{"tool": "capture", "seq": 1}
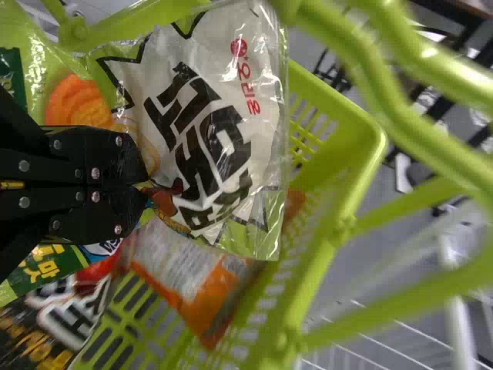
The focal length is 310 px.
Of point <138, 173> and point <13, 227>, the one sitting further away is point <138, 173>.
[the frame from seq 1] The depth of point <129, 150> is 0.15 metres.
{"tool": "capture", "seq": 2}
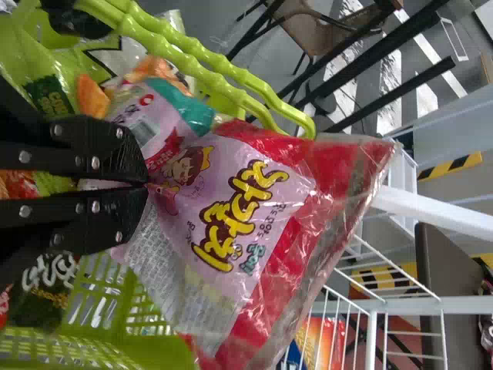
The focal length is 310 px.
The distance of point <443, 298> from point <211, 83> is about 0.38 metres.
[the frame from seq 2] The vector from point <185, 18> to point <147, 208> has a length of 1.89 metres.
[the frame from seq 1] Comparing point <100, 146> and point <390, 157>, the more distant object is point <390, 157>.
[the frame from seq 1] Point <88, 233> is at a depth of 0.13 metres.
